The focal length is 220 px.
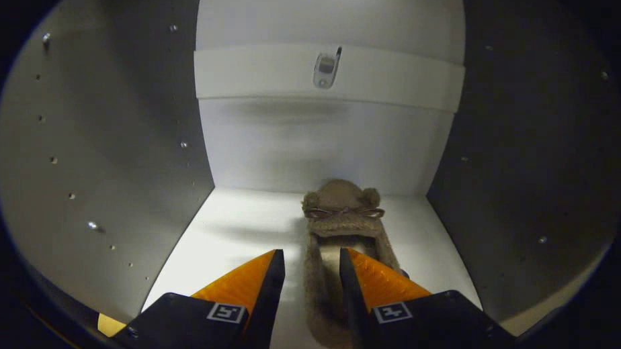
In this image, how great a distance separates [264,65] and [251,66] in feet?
0.052

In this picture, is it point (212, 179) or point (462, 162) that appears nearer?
point (462, 162)

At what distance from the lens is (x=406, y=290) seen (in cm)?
8.7

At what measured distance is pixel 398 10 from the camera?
166mm

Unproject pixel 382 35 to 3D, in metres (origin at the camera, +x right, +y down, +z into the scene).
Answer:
(0.080, -0.178, 0.190)

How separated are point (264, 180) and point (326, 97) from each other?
6.36 inches

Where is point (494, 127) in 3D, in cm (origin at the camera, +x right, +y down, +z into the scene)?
(18.6, -5.0, 15.9)

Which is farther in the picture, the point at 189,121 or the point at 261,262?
the point at 189,121

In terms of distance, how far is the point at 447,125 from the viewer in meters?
0.247

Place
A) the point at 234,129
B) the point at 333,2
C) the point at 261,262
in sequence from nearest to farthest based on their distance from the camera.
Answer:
the point at 261,262 < the point at 333,2 < the point at 234,129

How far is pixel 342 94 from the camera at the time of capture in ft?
0.781

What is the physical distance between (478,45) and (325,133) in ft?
0.767

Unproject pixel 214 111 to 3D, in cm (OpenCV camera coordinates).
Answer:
(-12.6, -9.3, 25.9)

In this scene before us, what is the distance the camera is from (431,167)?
0.289 meters

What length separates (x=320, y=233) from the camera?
0.186m

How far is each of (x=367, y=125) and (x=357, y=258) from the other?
188mm

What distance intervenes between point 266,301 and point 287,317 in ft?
0.331

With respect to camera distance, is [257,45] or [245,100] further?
[245,100]

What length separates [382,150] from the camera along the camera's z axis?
278 mm

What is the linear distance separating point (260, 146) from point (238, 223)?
0.389 feet

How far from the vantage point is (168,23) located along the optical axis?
0.457 feet

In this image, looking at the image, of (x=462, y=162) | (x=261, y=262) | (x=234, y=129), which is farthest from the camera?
(x=234, y=129)

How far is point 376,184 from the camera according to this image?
12.42 inches
